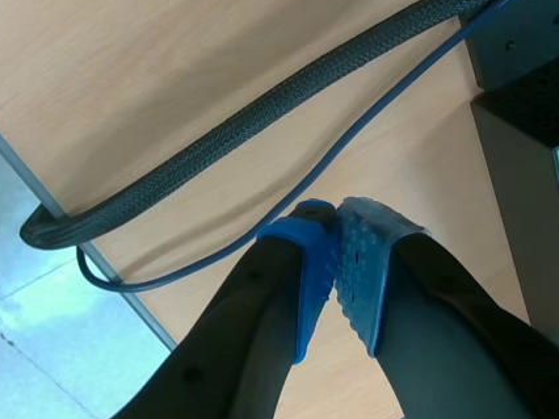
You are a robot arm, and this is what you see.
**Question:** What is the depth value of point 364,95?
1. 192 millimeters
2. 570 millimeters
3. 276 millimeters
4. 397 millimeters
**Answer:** 3. 276 millimeters

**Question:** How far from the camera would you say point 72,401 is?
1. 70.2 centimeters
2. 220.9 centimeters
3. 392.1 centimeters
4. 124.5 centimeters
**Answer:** 4. 124.5 centimeters

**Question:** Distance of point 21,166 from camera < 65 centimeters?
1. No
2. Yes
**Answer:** 2. Yes

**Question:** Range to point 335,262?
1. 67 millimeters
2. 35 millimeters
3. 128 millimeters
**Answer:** 3. 128 millimeters

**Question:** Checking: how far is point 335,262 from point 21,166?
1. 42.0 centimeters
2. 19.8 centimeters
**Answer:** 2. 19.8 centimeters

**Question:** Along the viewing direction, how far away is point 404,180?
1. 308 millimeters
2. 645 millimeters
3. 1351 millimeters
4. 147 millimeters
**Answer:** 1. 308 millimeters

